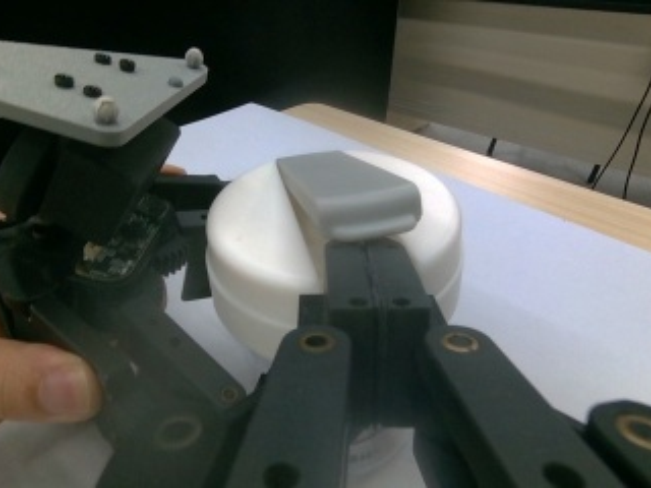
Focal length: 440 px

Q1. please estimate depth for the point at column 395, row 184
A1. 9.9 centimeters.

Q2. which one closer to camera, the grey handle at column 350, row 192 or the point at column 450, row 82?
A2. The grey handle at column 350, row 192.

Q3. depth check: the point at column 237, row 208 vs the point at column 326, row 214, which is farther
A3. The point at column 237, row 208.

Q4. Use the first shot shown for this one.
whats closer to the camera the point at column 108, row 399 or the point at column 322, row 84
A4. The point at column 108, row 399.

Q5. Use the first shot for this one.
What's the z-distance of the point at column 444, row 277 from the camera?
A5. 10.3 centimeters.

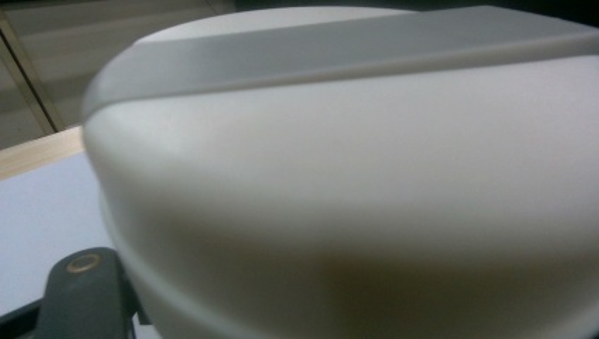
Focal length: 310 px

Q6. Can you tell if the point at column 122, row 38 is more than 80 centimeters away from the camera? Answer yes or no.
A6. Yes.

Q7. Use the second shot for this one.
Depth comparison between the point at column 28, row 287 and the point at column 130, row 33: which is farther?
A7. The point at column 130, row 33.

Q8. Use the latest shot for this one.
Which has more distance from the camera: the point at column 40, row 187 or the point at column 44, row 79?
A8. The point at column 44, row 79.

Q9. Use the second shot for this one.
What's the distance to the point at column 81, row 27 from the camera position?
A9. 109.9 centimeters.

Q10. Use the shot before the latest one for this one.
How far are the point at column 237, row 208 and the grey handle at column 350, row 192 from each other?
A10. 3.7 centimeters.

